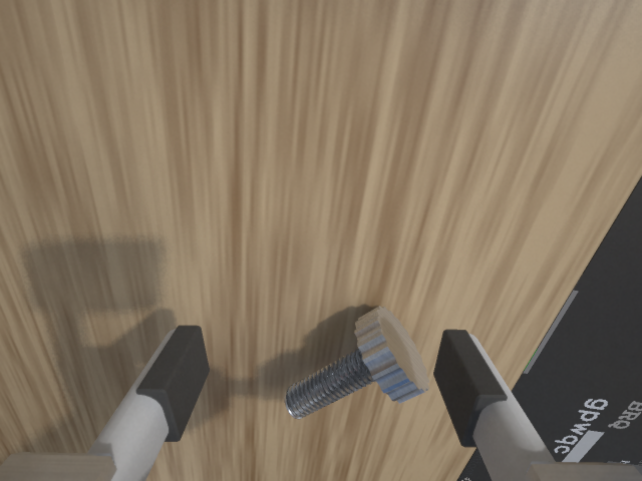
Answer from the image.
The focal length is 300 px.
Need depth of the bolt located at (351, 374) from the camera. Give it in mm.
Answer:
About 131 mm from the camera.
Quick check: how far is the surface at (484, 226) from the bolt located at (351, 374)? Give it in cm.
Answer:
That's roughly 8.4 cm.
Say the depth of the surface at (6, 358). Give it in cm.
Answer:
About 17.6 cm from the camera.
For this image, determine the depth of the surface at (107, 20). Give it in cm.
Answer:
Estimated at 10.1 cm.
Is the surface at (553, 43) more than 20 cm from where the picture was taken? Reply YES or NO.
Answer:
NO.
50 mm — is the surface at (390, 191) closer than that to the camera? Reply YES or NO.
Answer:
NO.
